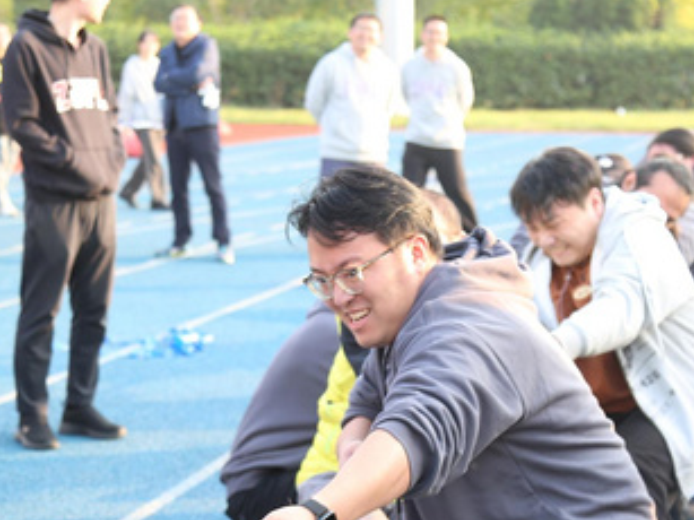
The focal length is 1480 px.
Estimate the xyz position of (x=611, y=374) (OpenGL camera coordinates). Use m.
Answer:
(0.89, -0.38, -4.94)

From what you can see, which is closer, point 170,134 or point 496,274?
point 496,274

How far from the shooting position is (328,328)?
515cm

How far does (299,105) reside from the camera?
4291cm

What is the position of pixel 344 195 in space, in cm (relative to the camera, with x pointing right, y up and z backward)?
(0, 14, -319)

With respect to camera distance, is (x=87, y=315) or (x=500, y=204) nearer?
(x=87, y=315)

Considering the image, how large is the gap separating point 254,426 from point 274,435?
0.09 meters

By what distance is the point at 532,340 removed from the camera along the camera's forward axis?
318cm

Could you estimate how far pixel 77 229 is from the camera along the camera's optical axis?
7.52 meters

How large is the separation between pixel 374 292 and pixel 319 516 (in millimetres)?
699

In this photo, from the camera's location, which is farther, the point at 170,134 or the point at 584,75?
the point at 584,75

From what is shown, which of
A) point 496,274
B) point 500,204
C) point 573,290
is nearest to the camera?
point 496,274

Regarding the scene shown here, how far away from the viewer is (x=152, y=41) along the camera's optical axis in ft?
59.1

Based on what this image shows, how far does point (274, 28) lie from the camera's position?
44583 mm

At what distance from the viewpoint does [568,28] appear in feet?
148

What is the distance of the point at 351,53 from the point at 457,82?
139cm

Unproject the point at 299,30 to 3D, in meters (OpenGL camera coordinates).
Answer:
(-1.40, 6.82, -44.54)

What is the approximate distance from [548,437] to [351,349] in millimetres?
1372

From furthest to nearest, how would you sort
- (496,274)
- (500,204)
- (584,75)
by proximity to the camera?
(584,75), (500,204), (496,274)

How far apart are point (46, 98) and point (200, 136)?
21.9 feet

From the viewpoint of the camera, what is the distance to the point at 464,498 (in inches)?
127

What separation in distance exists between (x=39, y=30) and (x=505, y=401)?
492cm

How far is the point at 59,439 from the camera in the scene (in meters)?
7.84
